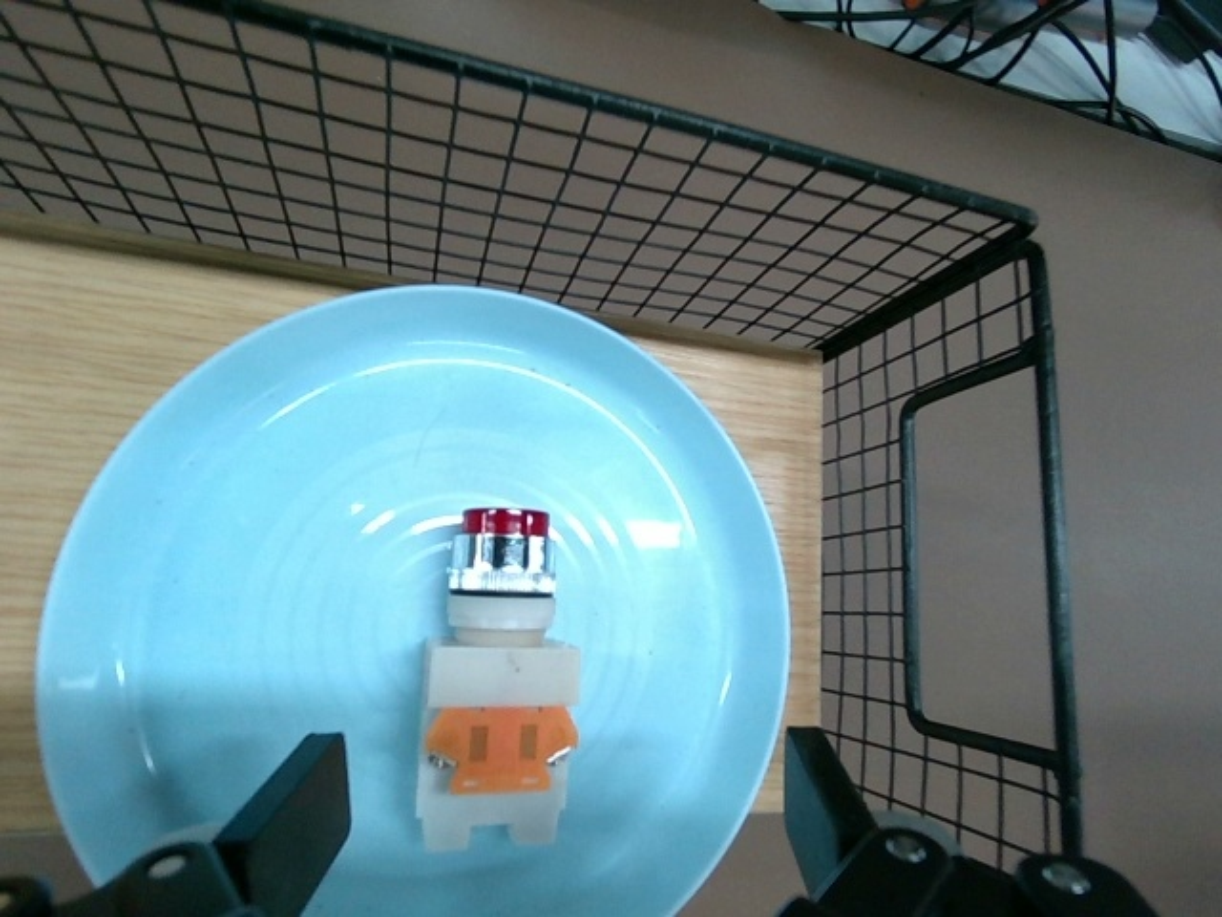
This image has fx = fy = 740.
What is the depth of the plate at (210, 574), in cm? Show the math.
Actual span ≈ 19.2 cm
Opposite edges: (46, 601), (785, 601)
Apparent span = 785 − 46 = 739 px
Depth = focal length × actual span ÷ apparent span = 740 × 19.2 ÷ 739 = 19.2 cm
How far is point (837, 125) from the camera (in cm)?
49.3
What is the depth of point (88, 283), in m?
0.202
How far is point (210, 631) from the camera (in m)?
0.189
